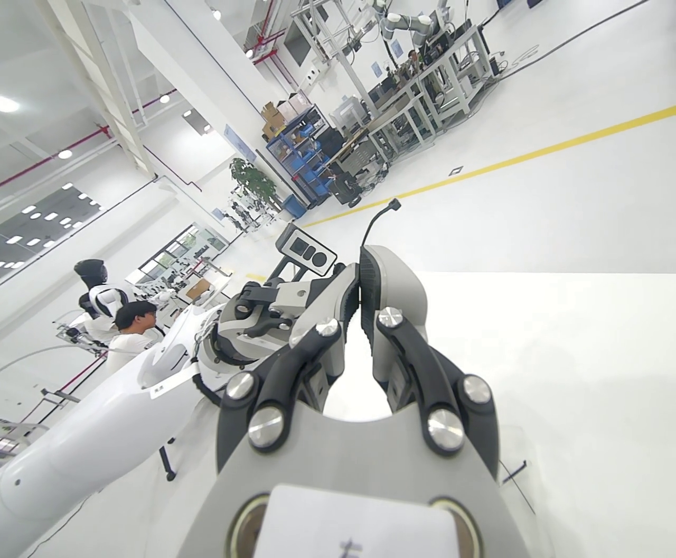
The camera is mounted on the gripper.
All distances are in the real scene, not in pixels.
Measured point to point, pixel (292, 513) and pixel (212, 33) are 6.47 meters apart.
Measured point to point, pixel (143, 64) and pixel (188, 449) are 6.90 meters apart.
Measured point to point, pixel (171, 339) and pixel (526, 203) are 1.87 meters apart.
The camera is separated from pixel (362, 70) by 4.03 meters.
